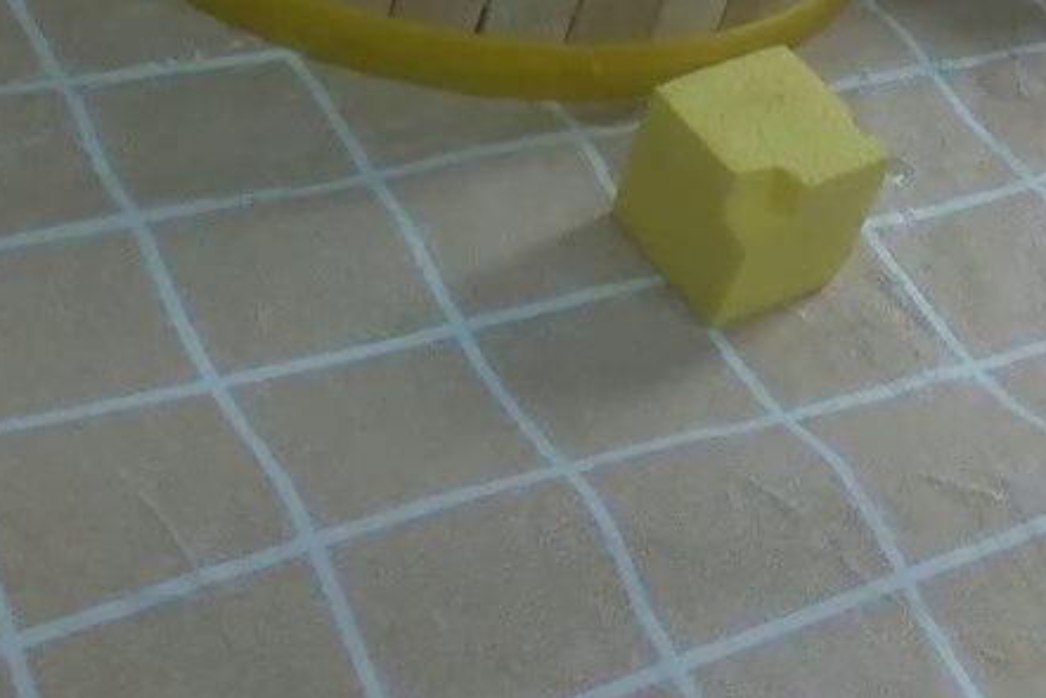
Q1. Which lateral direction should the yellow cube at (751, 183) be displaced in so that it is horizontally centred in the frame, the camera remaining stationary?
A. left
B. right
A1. A

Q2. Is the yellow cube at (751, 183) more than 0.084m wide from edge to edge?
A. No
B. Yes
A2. A

